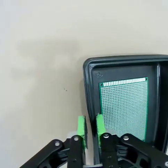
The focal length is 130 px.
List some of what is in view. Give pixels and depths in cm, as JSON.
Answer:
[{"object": "green board", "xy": [124, 107], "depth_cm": 16.7}]

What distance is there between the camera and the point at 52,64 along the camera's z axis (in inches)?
5.84

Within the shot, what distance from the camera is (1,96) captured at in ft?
0.462

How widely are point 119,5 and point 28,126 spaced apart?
0.212 m

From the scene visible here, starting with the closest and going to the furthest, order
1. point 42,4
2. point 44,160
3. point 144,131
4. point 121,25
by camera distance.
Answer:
point 44,160 → point 42,4 → point 121,25 → point 144,131

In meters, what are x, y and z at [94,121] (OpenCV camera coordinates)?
(0.011, 0.043, 0.140)

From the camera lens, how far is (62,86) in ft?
0.506

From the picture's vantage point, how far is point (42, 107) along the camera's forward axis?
0.153 metres

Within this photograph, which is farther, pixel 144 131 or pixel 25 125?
pixel 144 131

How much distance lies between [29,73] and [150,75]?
0.163 m

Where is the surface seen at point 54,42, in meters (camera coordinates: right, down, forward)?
(-0.036, -0.050, 0.145)

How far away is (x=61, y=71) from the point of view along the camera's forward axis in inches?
5.97

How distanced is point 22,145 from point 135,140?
0.505 feet

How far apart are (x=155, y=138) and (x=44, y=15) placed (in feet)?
0.828

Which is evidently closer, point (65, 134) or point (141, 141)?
point (141, 141)

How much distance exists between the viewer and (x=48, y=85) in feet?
0.495

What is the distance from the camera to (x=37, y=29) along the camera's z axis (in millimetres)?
139

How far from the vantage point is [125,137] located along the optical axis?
9.6cm
